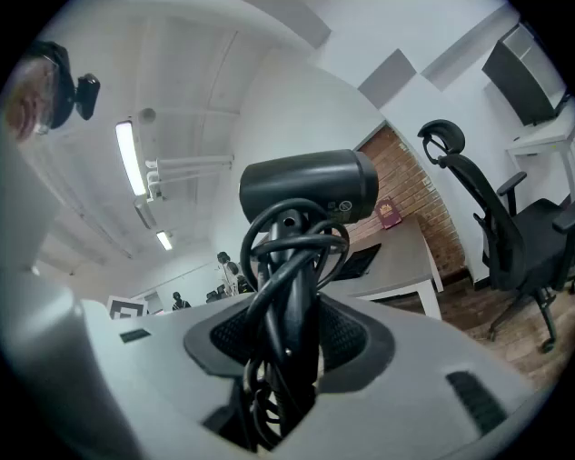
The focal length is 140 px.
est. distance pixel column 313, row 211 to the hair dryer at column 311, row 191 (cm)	2
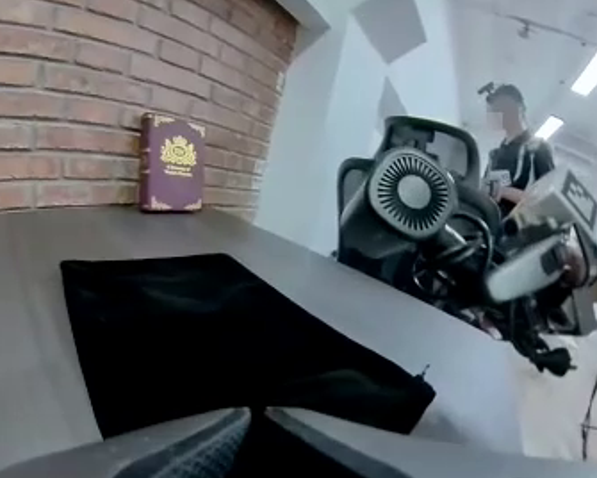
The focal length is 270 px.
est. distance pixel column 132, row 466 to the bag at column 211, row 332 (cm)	20
